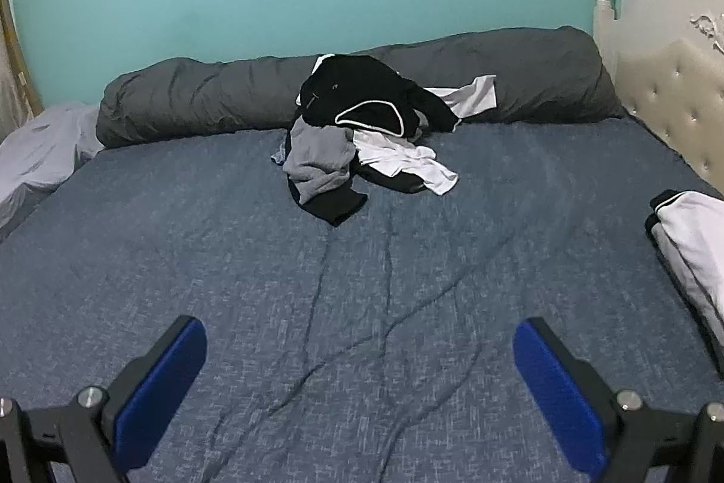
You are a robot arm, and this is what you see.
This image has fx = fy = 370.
Query: Measure the garment at <354, 91> for me, longest side.
A. 8.8 inches
B. 30.0 inches
C. 16.2 inches
Result: C.
Query: which of the blue-grey heathered bed sheet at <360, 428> and the garment at <354, 91> does the camera see from farther away
A. the garment
B. the blue-grey heathered bed sheet
Result: A.
Query: Can you estimate how far the blue-grey heathered bed sheet at <360, 428> is from the garment at <354, 91>?
A. 21.4 inches
B. 30.5 inches
Result: B.
